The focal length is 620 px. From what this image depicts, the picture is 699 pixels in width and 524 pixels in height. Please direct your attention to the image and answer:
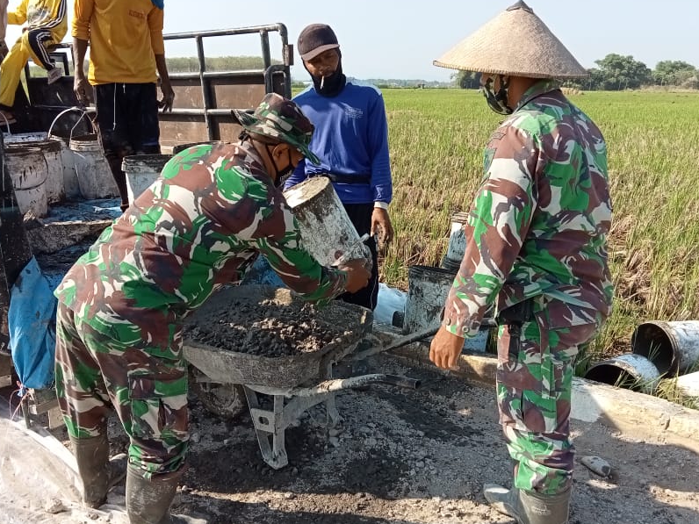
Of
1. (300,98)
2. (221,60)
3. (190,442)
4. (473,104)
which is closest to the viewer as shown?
(190,442)

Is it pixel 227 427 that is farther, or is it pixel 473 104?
pixel 473 104

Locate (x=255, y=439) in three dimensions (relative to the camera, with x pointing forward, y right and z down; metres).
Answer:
(3.23, -0.50, 0.93)

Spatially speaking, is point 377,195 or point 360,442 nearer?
point 360,442

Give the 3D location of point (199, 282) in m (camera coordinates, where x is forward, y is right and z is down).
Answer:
(2.25, -0.55, 0.07)

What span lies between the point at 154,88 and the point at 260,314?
2159mm

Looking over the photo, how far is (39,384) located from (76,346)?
0.57m

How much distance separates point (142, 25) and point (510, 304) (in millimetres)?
3335

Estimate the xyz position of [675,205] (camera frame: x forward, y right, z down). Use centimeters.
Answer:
(587, 304, -53)

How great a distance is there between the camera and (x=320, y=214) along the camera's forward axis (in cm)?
304

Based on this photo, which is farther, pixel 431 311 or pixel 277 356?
pixel 431 311

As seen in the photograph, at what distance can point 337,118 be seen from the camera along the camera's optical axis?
3692 mm

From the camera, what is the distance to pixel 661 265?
4.77 metres

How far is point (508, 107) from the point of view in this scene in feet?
7.53

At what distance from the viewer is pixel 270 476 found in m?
2.96

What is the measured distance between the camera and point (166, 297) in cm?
221

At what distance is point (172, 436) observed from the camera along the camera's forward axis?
7.78 feet

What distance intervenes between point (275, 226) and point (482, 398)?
2088mm

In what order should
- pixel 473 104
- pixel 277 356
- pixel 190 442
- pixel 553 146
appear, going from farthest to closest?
pixel 473 104 → pixel 190 442 → pixel 277 356 → pixel 553 146

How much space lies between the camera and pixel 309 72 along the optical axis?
12.0ft

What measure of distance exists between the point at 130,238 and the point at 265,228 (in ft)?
1.62

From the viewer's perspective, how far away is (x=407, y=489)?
2.90 meters

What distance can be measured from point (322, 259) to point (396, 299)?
1726 millimetres
